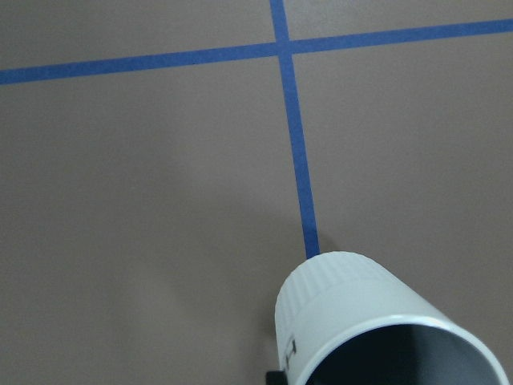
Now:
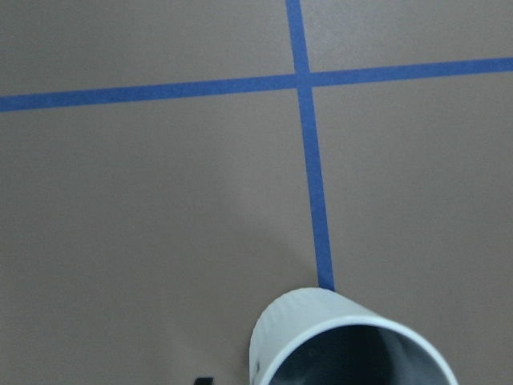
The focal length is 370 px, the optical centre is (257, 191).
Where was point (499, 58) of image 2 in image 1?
[464, 23]
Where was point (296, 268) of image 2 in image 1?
[283, 221]
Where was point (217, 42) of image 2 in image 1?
[202, 14]
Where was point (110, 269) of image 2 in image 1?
[111, 227]
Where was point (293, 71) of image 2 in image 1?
[274, 40]
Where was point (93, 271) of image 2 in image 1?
[95, 230]
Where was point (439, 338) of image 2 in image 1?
[413, 279]
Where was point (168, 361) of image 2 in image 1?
[169, 308]
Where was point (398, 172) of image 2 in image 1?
[373, 130]
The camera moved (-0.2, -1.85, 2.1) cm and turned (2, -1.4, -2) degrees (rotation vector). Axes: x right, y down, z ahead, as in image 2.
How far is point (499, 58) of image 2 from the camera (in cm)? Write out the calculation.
Same point in image 1: (464, 23)
Lens distortion: small
Without the rotation = (464, 23) rotated by (-2, 1.4, 2) degrees = (478, 44)
Shift in x = 478 - 499 = -21 px
Pixels from centre = 478 - 257 = 221 px
Depth = (focal length * move right - pixels from centre * move ahead) / shift = (370 * (-0.2) - 221 * 2.1) / (-21) = (-74 - 464.1) / (-21) = -538.1 / (-21) = 25.6 cm
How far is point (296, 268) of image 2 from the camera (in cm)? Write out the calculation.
Same point in image 1: (283, 221)
Lens distortion: small
Without the rotation = (283, 221) rotated by (-2, 1.4, 2) degrees = (291, 235)
Shift in y = 235 - 268 = -33 px
Pixels from centre = 235 - 191 = 44 px
Depth = (focal length * move down - pixels from centre * move ahead) / shift = (370 * (-1.85) - 44 * 2.1) / (-33) = (-684.5 - 92.4) / (-33) = -776.9 / (-33) = 23.5 cm
